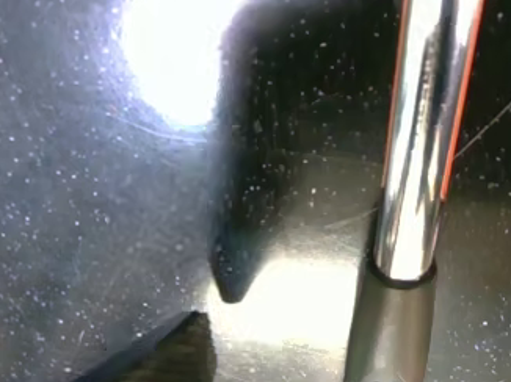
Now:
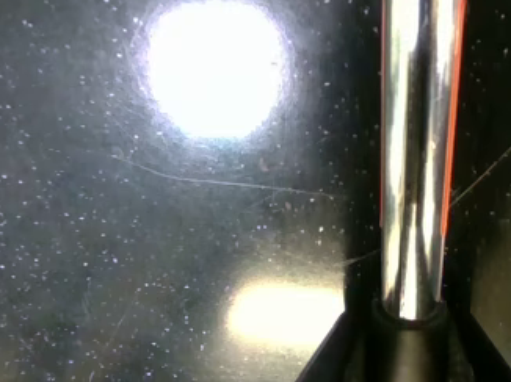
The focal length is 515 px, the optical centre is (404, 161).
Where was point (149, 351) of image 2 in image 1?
[140, 312]
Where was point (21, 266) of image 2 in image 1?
[11, 225]
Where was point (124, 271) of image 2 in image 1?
[116, 231]
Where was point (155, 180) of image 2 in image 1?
[149, 139]
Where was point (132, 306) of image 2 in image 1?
[123, 265]
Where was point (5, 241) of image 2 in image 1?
out of view
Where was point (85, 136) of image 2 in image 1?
[78, 93]
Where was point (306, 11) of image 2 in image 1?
out of view
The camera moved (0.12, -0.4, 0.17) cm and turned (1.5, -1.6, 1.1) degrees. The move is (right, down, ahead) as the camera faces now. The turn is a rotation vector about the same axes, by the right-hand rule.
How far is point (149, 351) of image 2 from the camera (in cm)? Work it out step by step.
Same point in image 1: (140, 312)
Lens distortion: small
With the camera's turn undone = (140, 312) rotated by (-1.5, 1.6, -1.1) degrees = (159, 329)
Shift in y = 329 - 351 = -22 px
Pixels from centre = 329 - 161 = 168 px
Depth = (focal length * move down - pixels from centre * move ahead) / shift = (515 * (-0.4) - 168 * 0.17) / (-22) = (-206 - 28.56) / (-22) = -234.56 / (-22) = 10.7 cm
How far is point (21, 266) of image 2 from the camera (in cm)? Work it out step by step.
Same point in image 1: (11, 225)
Lens distortion: too large to triangulate
Depth by eye ≈ 9.8 cm
